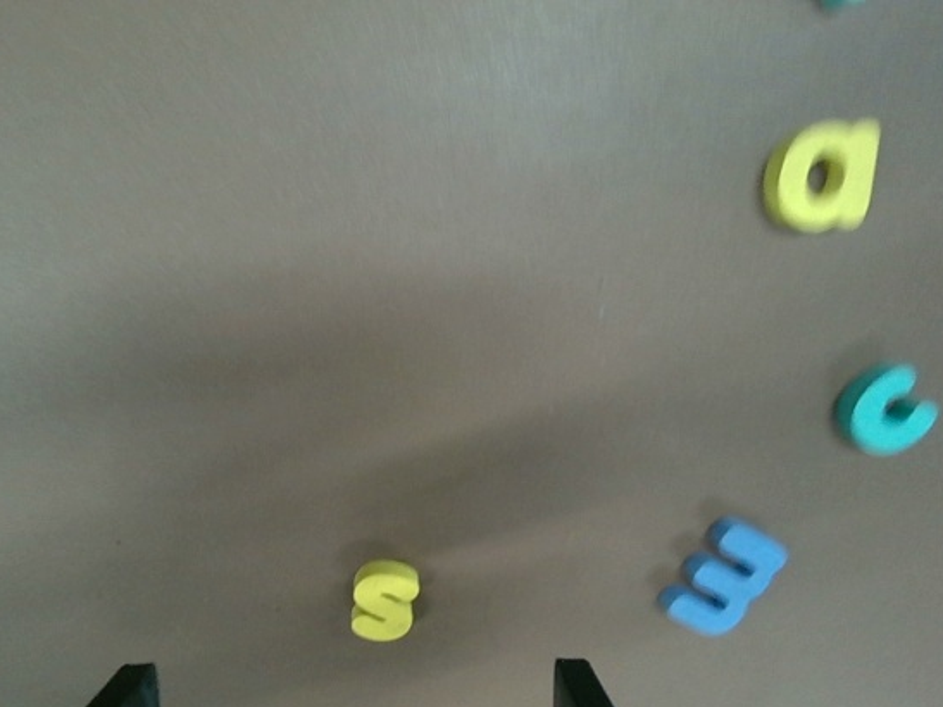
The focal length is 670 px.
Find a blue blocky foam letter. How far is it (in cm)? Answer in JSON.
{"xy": [723, 578], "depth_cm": 20.9}
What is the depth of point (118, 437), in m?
0.195
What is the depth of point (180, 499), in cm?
20.2
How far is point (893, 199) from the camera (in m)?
0.181
